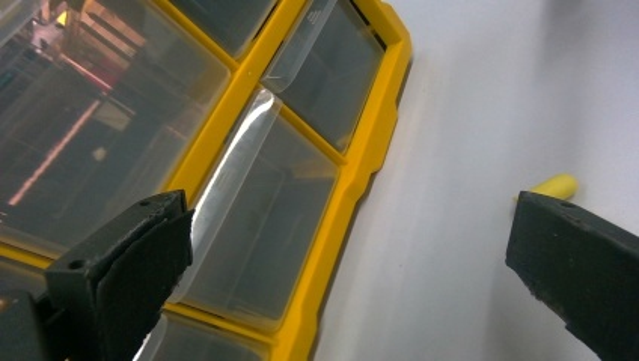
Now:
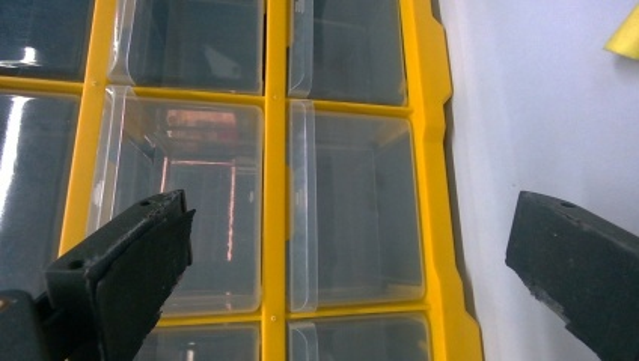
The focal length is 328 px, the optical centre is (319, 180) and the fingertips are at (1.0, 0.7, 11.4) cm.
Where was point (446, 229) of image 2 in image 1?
[325, 277]
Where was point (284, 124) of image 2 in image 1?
[244, 101]
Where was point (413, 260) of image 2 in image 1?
[280, 293]
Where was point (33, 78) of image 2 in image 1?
out of view
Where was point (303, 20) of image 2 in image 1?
[311, 30]
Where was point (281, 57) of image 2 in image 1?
[273, 45]
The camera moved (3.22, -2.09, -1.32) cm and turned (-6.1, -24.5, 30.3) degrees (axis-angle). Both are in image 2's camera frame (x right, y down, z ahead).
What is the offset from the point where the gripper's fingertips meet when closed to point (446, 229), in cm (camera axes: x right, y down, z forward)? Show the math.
Match in image 1: (325, 277)
Lens distortion: small
Without the rotation = (325, 277) rotated by (6.1, 24.5, -30.3) degrees = (514, 194)
Parallax in x = 514 - 446 = 68 px
Pixels from centre = 514 - 319 = 195 px
Depth = (focal length * move right - pixels from centre * move ahead) / parallax = (328 * 3.22 - 195 * (-1.32)) / 68 = (1056.16 - (-257.4)) / 68 = 1313.56 / 68 = 19.3 cm
Right of the camera = (x - centre x) * depth / focal length = (446 - 319) * 19.3 / 328 = 7.5 cm
Down from the camera = (y - centre y) * depth / focal length = (229 - 180) * 19.3 / 328 = 2.9 cm
Offset = (right, down, depth) - fingertips = (7.5, 2.9, 19.3) - (1.0, 0.7, 11.4) = (6.5, 2.2, 7.9) cm
Would closing now pinch that exact spot? no
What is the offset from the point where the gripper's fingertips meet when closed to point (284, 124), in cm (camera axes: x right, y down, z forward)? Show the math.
Match in image 1: (244, 101)
Lens distortion: small
Without the rotation = (244, 101) rotated by (6.1, 24.5, -30.3) degrees = (341, 80)
Parallax in x = 341 - 284 = 57 px
Pixels from centre = 341 - 319 = 22 px
Depth = (focal length * move right - pixels from centre * move ahead) / parallax = (328 * 3.22 - 22 * (-1.32)) / 57 = (1056.16 - (-29.04)) / 57 = 1085.2 / 57 = 19.0 cm
Right of the camera = (x - centre x) * depth / focal length = (284 - 319) * 19.0 / 328 = -2.0 cm
Down from the camera = (y - centre y) * depth / focal length = (124 - 180) * 19.0 / 328 = -3.2 cm
Offset = (right, down, depth) - fingertips = (-2.0, -3.2, 19.0) - (1.0, 0.7, 11.4) = (-3.0, -3.9, 7.6) cm
Would closing now pinch that exact spot? no
